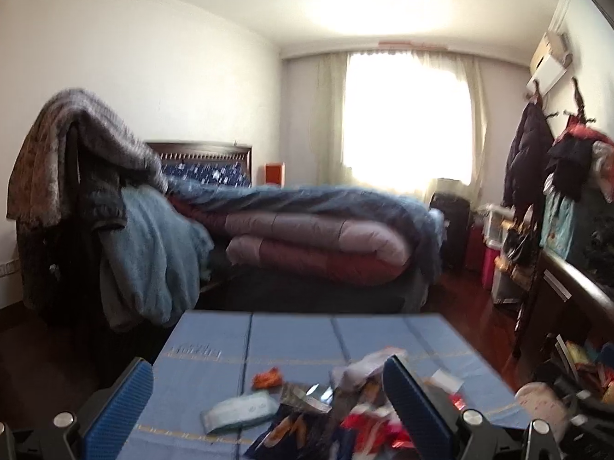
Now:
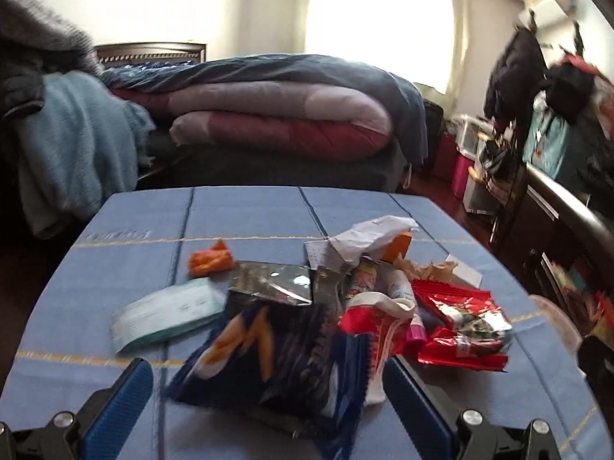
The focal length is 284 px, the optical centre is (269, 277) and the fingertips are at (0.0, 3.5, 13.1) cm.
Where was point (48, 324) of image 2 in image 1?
[151, 408]
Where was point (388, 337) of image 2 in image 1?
[373, 431]
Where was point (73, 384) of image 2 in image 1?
[173, 449]
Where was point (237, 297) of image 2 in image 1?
[286, 407]
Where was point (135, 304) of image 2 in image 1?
[220, 404]
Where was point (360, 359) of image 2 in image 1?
[351, 441]
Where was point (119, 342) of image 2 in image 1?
[209, 426]
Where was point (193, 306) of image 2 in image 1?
[257, 408]
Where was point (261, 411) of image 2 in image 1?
out of view
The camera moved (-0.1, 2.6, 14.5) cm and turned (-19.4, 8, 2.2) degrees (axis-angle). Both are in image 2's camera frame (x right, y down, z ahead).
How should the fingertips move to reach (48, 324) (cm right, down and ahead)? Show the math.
Same point in image 1: (151, 408)
Lens distortion: too large to triangulate
Depth by eye: about 19.4 cm
Right of the camera: about -19.9 cm
Down from the camera: about 4.1 cm
Offset = (right, down, depth) - fingertips = (-19.9, 4.1, 19.4) - (0.0, 3.5, 13.1) = (-19.9, 0.6, 6.3) cm
Would closing now pinch that exact spot? no
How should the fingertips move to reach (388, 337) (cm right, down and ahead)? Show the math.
Same point in image 1: (373, 431)
Lens distortion: too large to triangulate
Depth by eye: about 17.3 cm
Right of the camera: about 7.9 cm
Down from the camera: about 4.0 cm
Offset = (right, down, depth) - fingertips = (7.9, 4.0, 17.3) - (0.0, 3.5, 13.1) = (7.9, 0.5, 4.2) cm
Would closing now pinch that exact spot? no
